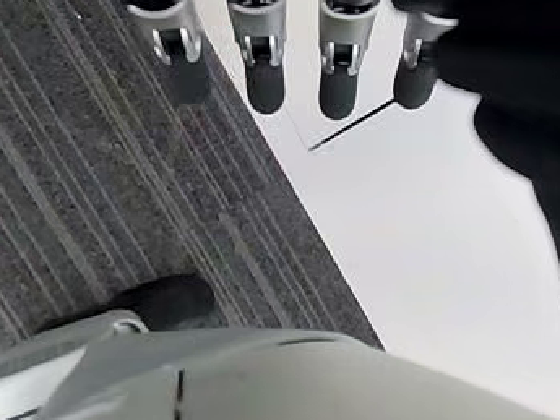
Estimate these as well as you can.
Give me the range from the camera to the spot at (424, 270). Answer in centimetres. Estimated at 51.5 centimetres.
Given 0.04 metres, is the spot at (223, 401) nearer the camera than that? No
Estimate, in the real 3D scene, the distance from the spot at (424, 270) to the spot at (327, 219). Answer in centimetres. Best guess: 17.7 centimetres.
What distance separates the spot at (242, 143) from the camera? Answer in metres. Estimated at 0.686 metres.
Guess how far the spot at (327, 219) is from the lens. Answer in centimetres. About 66.1 centimetres from the camera.
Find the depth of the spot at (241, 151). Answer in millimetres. The depth is 684 millimetres.
